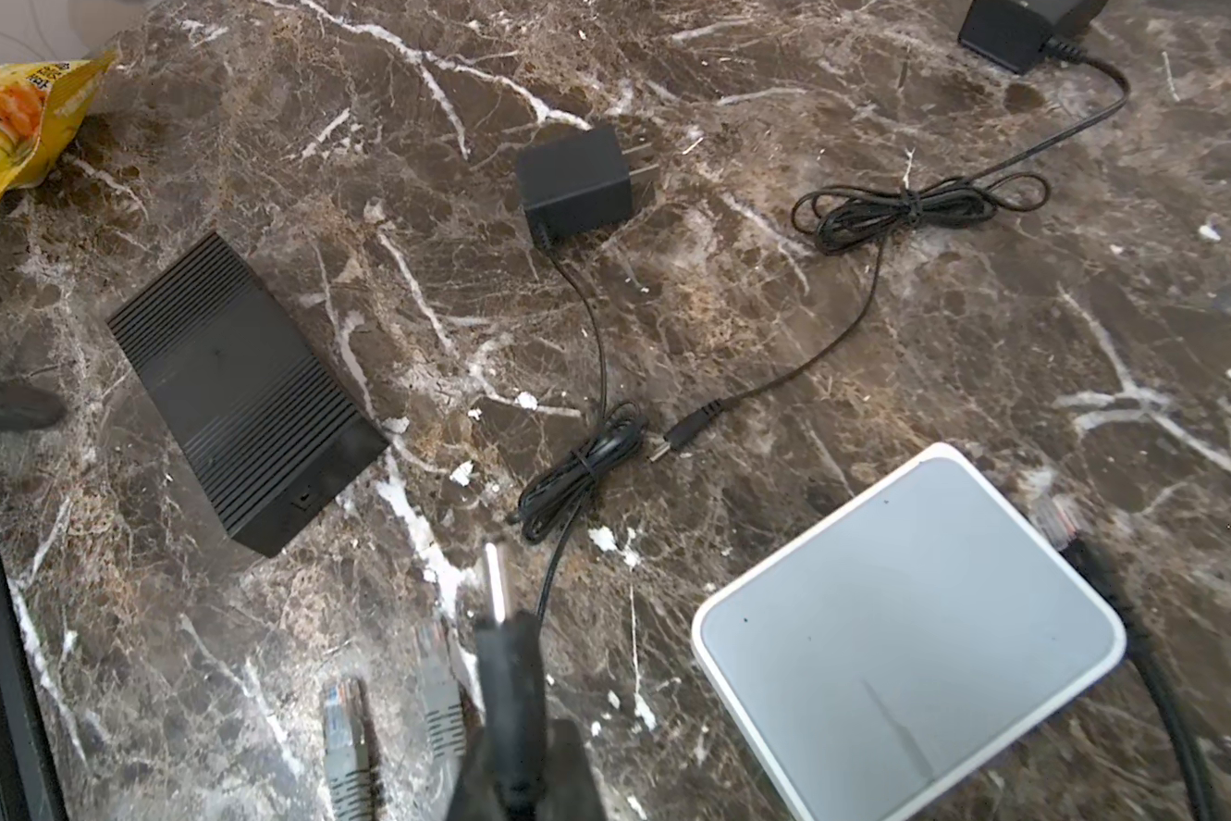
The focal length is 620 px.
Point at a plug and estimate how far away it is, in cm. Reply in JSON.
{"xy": [509, 670], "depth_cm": 7.4}
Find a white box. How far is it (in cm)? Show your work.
Location: (906, 640)
Edges: (752, 750), (1044, 537)
Apparent span = sqrt((1044 - 752)^2 + (750 - 537)^2) = 361 px
True span: about 10.5 cm
Distance from the camera = focal length * true span / apparent span = 620 * 10.5 / 361 = 18.0 cm
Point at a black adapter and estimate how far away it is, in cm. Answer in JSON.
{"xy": [575, 180], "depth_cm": 27.2}
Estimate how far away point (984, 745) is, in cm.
16.7
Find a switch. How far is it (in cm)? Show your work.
Location: (245, 391)
Edges: (177, 444), (309, 342)
Apparent span = sqrt((309 - 177)^2 + (444 - 342)^2) = 167 px
True span: about 6.7 cm
Distance from the camera = focal length * true span / apparent span = 620 * 6.7 / 167 = 24.9 cm
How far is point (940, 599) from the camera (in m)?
0.183
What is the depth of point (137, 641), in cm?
25.7
